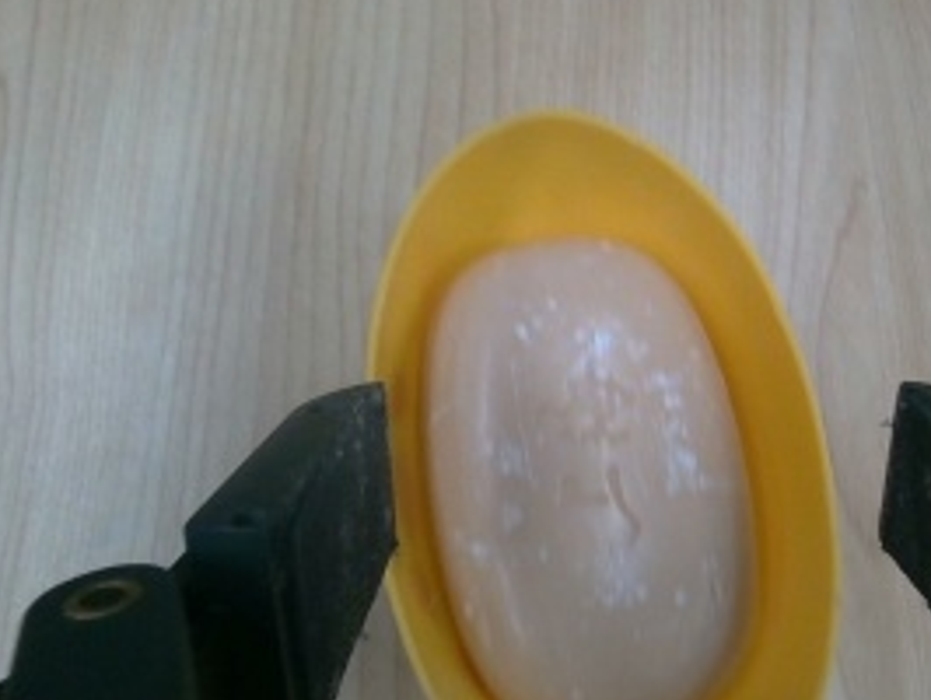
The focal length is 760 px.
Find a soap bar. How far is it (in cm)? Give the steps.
Pixel: (582, 439)
Opposite edges: (436, 517), (741, 456)
Size in pixels = √((741 - 436)² + (517 - 456)²) = 311 px
Actual size ≈ 5.3 cm
Distance = focal length × actual size / size in pixels = 760 × 5.3 / 311 = 13.0 cm
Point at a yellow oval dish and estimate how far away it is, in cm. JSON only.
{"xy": [551, 176], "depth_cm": 14.4}
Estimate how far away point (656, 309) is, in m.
0.136
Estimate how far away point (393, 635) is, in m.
0.168
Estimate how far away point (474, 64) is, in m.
0.206
